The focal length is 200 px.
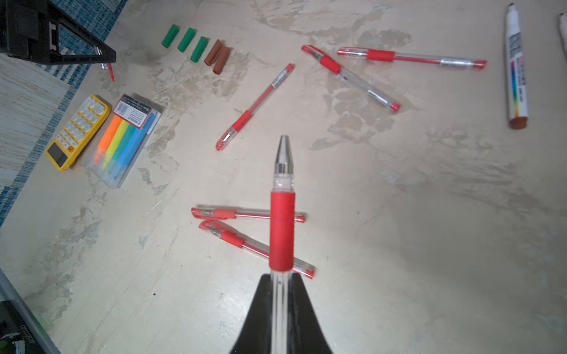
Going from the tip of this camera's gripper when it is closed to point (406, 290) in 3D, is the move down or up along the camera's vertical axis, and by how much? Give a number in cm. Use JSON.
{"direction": "down", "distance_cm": 4.7}

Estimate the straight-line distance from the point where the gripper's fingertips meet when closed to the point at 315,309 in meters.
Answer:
0.133

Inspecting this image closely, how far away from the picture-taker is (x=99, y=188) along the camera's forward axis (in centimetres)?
34.5

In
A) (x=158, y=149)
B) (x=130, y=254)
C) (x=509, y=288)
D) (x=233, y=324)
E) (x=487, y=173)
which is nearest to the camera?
(x=509, y=288)

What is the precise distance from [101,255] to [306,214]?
1.055 feet

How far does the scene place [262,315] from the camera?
6.9 centimetres

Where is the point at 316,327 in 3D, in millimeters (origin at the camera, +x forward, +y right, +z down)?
(65, 12, 46)

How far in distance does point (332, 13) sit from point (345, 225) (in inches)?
10.98

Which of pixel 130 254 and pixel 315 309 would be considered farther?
pixel 130 254

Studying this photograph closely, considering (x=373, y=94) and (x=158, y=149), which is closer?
(x=373, y=94)

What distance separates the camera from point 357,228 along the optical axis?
0.206 meters

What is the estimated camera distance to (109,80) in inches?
16.70

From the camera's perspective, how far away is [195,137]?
307 millimetres

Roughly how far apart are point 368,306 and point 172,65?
0.454 m

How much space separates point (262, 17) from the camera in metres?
0.329

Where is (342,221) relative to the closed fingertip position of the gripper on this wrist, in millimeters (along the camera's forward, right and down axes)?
(117, 66, -5)

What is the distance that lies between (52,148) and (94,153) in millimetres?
137

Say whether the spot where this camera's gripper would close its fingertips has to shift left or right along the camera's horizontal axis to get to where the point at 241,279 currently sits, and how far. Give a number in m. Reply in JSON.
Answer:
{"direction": "left", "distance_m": 0.045}

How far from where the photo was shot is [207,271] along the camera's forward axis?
0.245 meters

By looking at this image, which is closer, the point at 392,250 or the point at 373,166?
the point at 392,250

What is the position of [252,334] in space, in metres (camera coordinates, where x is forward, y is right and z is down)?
(0.063, -0.009, 0.047)

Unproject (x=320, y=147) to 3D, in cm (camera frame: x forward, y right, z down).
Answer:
(24.1, 4.9, -3.1)

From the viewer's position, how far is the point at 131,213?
12.11 inches

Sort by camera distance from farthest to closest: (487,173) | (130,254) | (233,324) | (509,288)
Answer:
(130,254)
(233,324)
(487,173)
(509,288)

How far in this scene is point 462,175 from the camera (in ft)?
0.624

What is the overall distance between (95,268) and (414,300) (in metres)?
0.420

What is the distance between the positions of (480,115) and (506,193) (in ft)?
0.243
